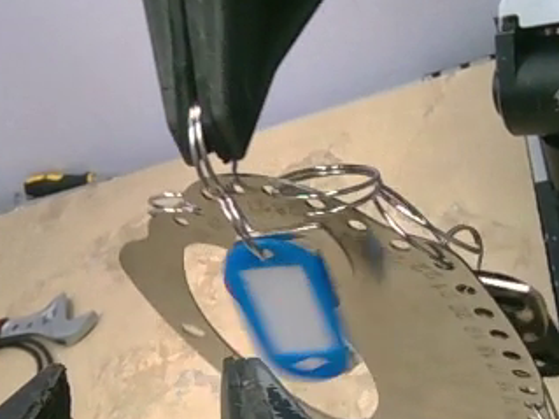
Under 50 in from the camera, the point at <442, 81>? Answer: yep
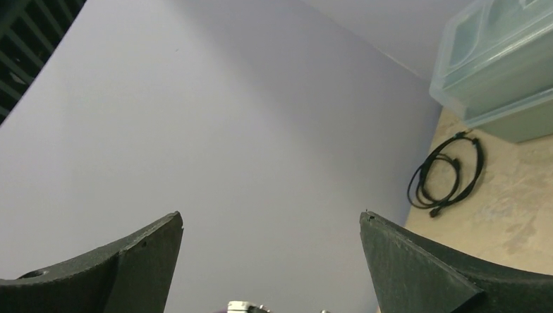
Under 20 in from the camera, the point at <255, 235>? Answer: nope
